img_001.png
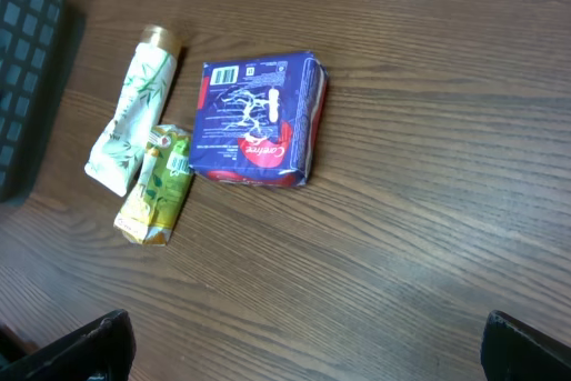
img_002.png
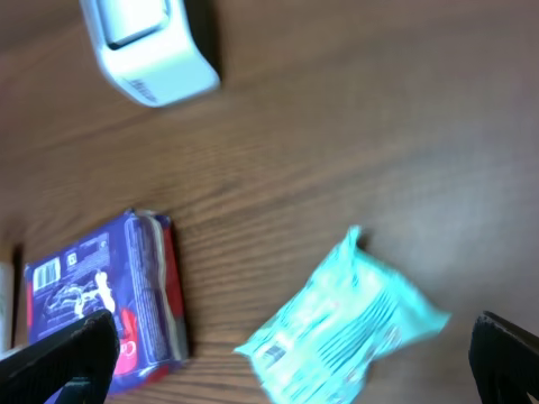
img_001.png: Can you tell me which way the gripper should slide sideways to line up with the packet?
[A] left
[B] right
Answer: A
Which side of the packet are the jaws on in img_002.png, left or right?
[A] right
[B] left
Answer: A
